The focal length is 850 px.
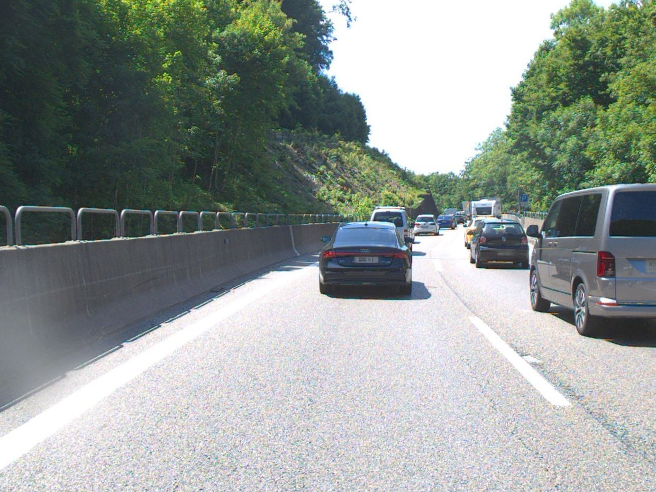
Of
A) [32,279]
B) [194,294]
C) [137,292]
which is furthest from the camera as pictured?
[194,294]

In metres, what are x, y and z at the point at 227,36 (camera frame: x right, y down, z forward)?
(-8.90, -17.71, 75.34)

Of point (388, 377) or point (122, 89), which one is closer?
point (388, 377)

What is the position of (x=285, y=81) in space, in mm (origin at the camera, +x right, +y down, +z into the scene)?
(-3830, -14137, 76570)

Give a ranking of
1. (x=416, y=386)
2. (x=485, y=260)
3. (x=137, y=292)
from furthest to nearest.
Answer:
(x=485, y=260), (x=137, y=292), (x=416, y=386)

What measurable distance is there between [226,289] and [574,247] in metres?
7.80

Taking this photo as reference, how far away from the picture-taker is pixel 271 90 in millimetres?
77873

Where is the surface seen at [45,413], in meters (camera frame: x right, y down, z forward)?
(-2.10, 1.18, 6.40)

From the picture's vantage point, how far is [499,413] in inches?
263

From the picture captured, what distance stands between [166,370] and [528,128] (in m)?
74.7

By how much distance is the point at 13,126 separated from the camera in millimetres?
36849

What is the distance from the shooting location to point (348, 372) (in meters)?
8.38

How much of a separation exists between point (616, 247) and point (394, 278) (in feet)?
20.4

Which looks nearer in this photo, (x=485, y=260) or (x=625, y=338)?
(x=625, y=338)

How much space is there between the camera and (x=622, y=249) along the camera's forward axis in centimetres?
1023

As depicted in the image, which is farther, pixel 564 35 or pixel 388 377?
pixel 564 35

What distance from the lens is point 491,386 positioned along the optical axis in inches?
302

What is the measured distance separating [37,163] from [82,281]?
28.2 m

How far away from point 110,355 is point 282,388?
99.1 inches

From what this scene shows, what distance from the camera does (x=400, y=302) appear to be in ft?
51.9

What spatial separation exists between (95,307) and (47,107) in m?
27.3

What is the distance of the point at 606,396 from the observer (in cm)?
727

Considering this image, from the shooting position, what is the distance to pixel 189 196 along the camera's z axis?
69.8 metres
